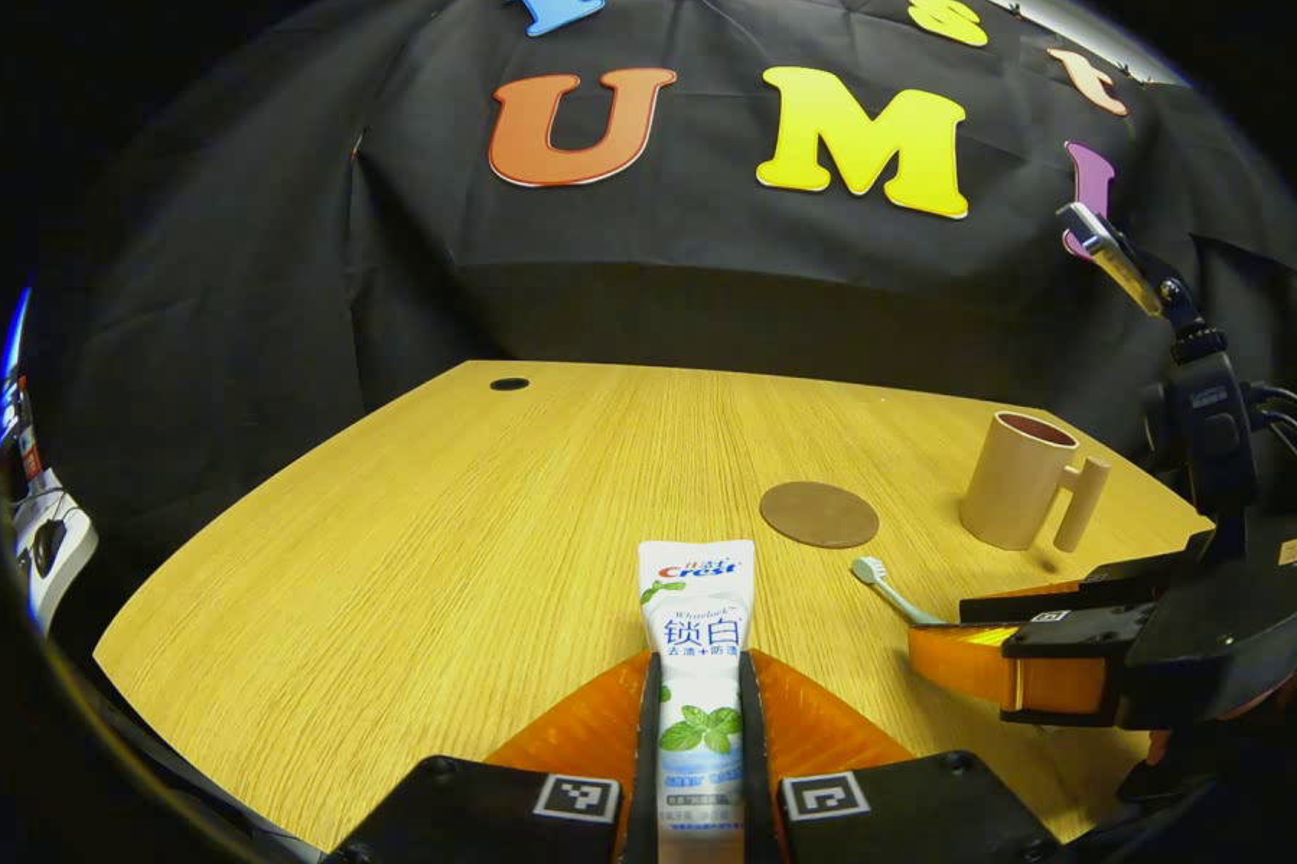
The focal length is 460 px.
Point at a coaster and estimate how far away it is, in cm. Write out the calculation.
Location: (818, 514)
Edge pixels: (761, 500), (877, 529)
Size in the image = sqrt((877 - 761)^2 + (529 - 500)^2) = 120 px
Real size ≈ 9.4 cm
Depth = focal length * real size / size in the image = 460 * 9.4 / 120 = 36.0 cm
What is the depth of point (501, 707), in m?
0.17
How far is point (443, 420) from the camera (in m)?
0.47
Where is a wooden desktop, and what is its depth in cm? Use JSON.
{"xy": [434, 545], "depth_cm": 27.0}
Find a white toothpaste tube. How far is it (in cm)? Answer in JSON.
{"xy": [696, 662], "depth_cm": 13.6}
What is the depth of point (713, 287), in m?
0.63
